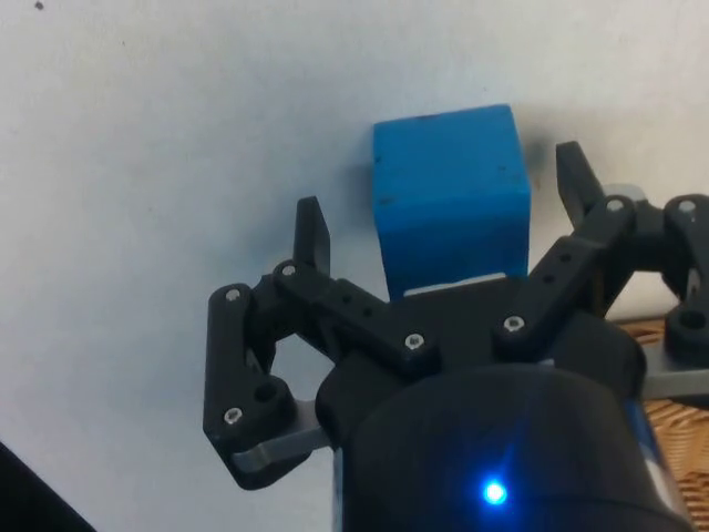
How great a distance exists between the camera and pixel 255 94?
24.3 centimetres

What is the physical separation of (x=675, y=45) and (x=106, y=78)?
0.640 feet

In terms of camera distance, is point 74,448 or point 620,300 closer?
point 620,300

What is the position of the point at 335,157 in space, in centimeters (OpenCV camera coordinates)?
(-0.8, -4.7, 26.1)

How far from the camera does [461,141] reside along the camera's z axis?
232 mm

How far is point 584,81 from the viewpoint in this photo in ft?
0.78

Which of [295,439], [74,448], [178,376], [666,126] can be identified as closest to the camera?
[295,439]

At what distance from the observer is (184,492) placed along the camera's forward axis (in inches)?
17.78

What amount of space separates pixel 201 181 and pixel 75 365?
148 millimetres

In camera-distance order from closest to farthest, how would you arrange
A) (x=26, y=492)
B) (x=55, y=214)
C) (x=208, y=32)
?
1. (x=208, y=32)
2. (x=55, y=214)
3. (x=26, y=492)

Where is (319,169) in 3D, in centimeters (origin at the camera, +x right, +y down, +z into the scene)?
(-1.5, -4.3, 26.5)

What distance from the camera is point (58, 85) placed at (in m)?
0.24

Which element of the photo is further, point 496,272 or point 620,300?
point 620,300

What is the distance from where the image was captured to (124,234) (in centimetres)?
29.2

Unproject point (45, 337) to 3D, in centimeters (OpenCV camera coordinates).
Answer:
(-15.6, 3.0, 34.2)

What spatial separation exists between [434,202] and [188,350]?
0.18 m

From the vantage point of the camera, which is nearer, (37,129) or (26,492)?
(37,129)

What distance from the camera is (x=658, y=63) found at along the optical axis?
0.23 metres

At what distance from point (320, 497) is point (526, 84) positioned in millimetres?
315

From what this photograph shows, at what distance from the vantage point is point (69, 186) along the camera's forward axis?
0.28 metres

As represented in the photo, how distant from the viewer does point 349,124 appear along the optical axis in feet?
0.82

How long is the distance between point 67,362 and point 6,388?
0.155 feet
